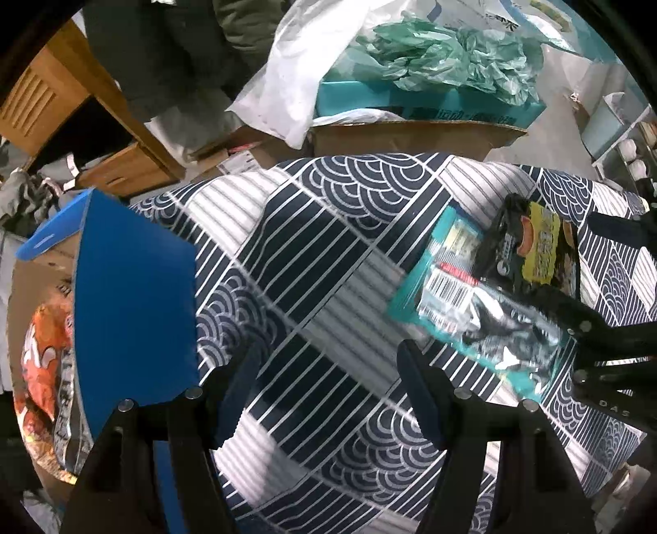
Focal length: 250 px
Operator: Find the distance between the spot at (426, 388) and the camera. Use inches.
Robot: It's about 3.0 in away.
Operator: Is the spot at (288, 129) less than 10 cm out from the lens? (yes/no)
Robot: No
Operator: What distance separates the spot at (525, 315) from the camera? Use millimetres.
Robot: Roughly 131 mm from the viewpoint.
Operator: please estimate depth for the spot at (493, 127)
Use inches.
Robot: I'd say 10.1 in.
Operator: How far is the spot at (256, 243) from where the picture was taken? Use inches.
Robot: Approximately 6.5 in.
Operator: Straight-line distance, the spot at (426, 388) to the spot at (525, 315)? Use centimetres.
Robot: roughly 11.5 cm
